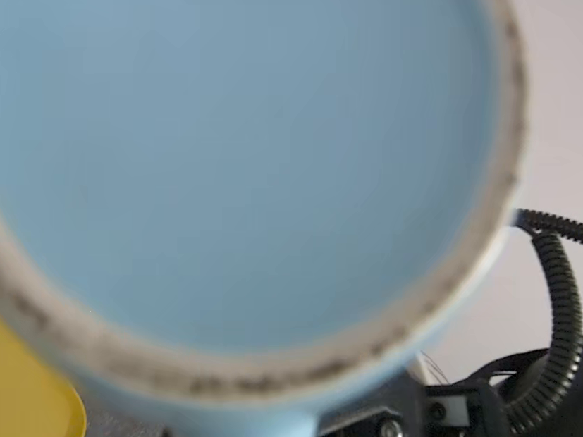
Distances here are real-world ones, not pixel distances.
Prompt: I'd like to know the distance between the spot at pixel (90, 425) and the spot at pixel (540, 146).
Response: 22.8 in

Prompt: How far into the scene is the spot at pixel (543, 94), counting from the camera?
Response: 23.6 in

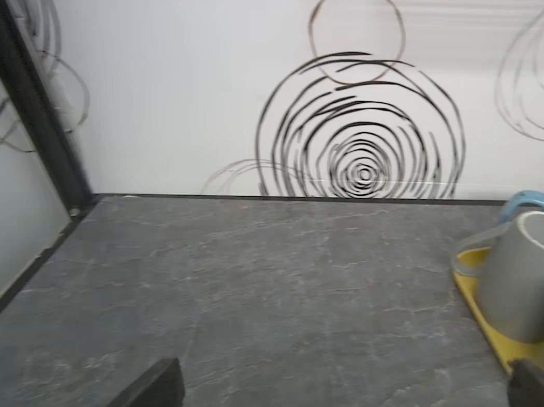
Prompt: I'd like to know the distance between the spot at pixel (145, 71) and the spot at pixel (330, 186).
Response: 11.8 in

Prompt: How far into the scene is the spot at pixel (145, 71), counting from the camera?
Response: 20.0 in

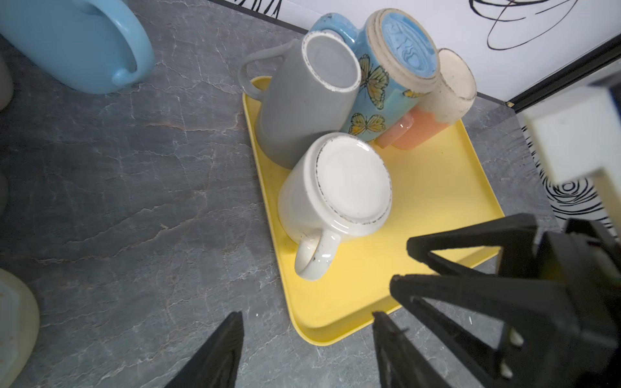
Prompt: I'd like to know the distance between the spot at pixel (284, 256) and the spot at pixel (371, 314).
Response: 4.2 in

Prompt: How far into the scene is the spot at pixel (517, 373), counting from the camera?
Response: 4.0 in

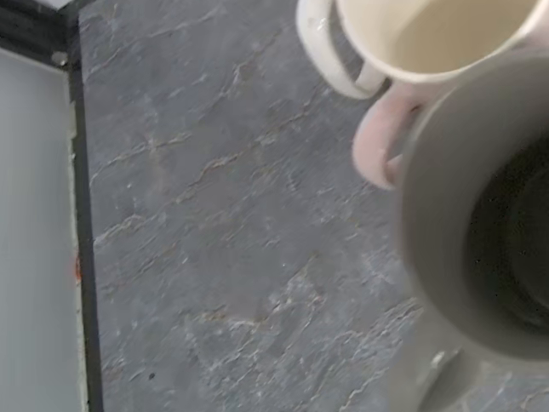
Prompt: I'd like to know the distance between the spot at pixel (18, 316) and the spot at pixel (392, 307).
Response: 10.3 in

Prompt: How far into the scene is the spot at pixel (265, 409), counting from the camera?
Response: 12.4 in

